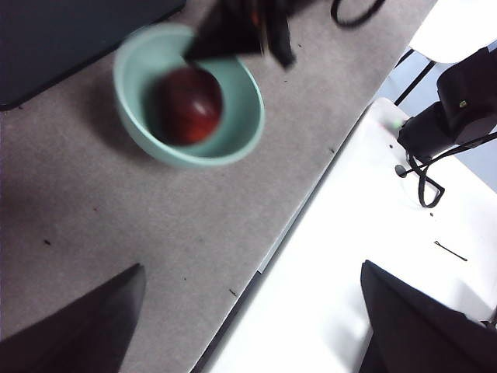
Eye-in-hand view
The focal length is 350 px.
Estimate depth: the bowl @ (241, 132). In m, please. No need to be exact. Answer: I'd say 0.34 metres.
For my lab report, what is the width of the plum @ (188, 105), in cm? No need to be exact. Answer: Best guess: 6 centimetres.
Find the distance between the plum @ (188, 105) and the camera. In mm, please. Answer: Depth: 301 millimetres.
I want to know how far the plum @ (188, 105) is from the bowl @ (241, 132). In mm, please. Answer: Roughly 63 millimetres in a straight line.
